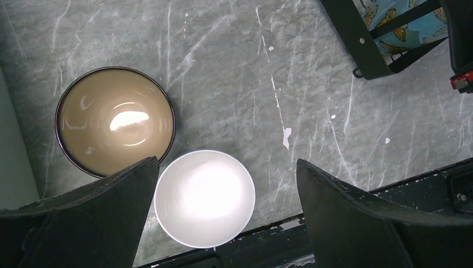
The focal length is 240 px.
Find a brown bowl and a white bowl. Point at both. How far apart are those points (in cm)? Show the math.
Brown bowl: at (115, 118), depth: about 30.5 cm
White bowl: at (204, 194), depth: about 33.2 cm
Difference across the image: about 14.9 cm
Depth difference = 33.2 - 30.5 = 2.7 cm
Total distance = sqrt(difference across the image^2 + depth difference^2) = sqrt(14.9^2 + 2.7^2) = 15.1 cm
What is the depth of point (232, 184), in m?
0.324
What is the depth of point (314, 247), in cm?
11.3
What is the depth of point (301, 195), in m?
0.137
